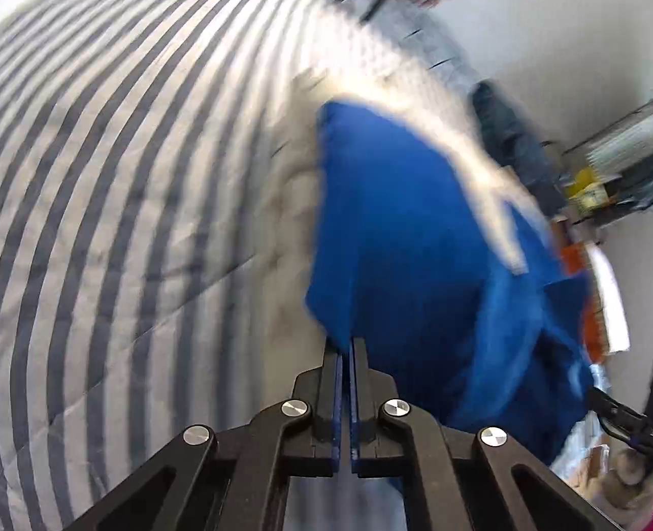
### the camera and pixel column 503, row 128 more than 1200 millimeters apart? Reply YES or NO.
NO.

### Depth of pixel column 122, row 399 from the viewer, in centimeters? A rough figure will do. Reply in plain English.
From the lens, pixel column 122, row 399 is about 11 centimeters away.

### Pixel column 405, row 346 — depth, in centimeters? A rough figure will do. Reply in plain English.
The depth of pixel column 405, row 346 is 12 centimeters.

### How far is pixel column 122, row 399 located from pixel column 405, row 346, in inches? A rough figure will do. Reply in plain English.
A string stretched from pixel column 122, row 399 to pixel column 405, row 346 would measure 5 inches.

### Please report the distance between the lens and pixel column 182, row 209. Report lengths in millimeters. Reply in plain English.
From the viewpoint of this photo, pixel column 182, row 209 is 157 millimeters away.

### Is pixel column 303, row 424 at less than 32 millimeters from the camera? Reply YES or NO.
NO.

